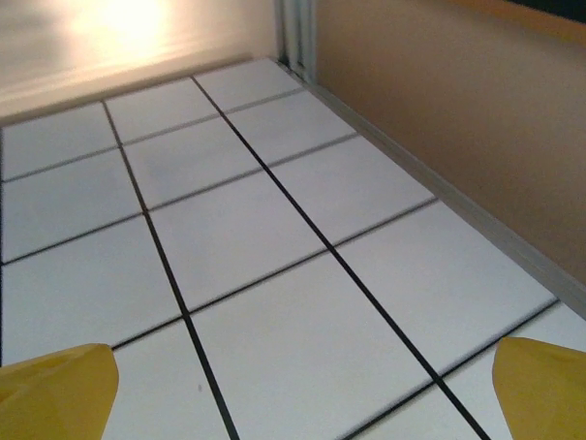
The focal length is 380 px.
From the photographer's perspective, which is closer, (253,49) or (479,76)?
(479,76)

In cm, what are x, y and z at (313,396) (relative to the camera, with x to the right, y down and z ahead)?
(1.0, 8.8, 18.9)

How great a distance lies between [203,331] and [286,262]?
6.7 centimetres

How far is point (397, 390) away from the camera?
0.189m

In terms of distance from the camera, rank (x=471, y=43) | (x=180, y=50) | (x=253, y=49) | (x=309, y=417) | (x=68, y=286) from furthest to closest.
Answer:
1. (x=253, y=49)
2. (x=180, y=50)
3. (x=471, y=43)
4. (x=68, y=286)
5. (x=309, y=417)

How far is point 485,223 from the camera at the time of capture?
0.883 feet

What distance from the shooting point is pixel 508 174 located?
0.285 meters

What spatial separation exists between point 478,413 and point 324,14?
0.427 meters

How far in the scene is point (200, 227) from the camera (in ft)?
0.896

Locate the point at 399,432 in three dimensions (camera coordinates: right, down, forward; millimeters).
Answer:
(49, 99, 176)

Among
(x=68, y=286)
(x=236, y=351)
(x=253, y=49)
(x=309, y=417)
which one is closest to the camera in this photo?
(x=309, y=417)

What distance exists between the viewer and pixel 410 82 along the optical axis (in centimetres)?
35.2

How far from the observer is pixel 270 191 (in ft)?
0.974

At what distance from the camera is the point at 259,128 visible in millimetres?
360

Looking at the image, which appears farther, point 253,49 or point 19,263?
point 253,49

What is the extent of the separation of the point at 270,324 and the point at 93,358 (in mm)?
139

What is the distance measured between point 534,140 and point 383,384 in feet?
0.647

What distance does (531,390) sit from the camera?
7.8cm

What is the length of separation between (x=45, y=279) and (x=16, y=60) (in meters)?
0.268

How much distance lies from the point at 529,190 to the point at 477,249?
0.226 ft

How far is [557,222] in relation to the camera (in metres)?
0.261

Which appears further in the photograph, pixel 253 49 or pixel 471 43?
pixel 253 49

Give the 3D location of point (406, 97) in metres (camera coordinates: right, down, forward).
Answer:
(0.107, -0.116, 0.361)
